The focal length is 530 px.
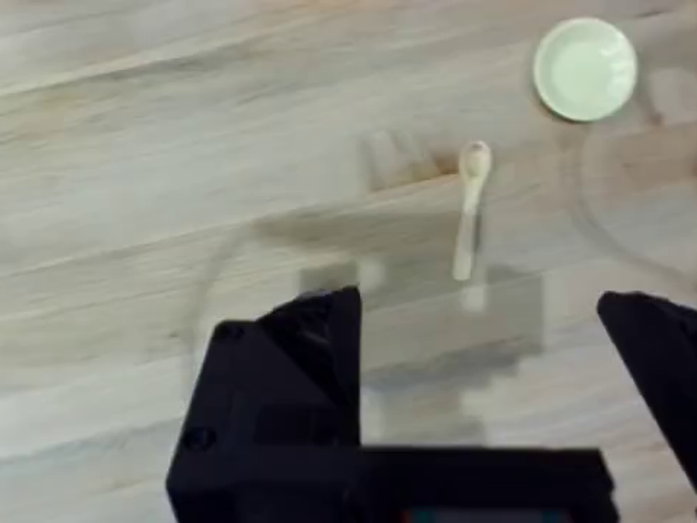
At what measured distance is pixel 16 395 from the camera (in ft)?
1.366

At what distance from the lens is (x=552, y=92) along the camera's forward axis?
1.341 feet

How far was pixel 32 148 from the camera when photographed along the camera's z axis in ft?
1.374

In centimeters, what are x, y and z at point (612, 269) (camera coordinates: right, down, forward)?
(20.9, 0.6, 41.5)

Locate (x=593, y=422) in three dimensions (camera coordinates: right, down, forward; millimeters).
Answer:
(195, 128, 415)

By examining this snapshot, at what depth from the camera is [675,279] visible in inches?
16.31

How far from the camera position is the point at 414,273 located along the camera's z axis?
416 mm

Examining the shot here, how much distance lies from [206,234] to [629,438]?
372 millimetres

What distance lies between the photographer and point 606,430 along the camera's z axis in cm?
41.5

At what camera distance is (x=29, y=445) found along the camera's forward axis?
1.365ft

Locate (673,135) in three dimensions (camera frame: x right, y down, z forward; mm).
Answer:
(258, -100, 414)

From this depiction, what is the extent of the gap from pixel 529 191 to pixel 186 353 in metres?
0.298

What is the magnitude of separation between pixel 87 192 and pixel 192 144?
0.293 ft

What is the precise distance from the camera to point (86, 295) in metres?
0.417

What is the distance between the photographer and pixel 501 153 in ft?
1.364

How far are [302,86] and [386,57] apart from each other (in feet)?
0.230

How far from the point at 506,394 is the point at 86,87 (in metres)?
0.408

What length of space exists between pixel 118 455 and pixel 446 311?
0.280 metres
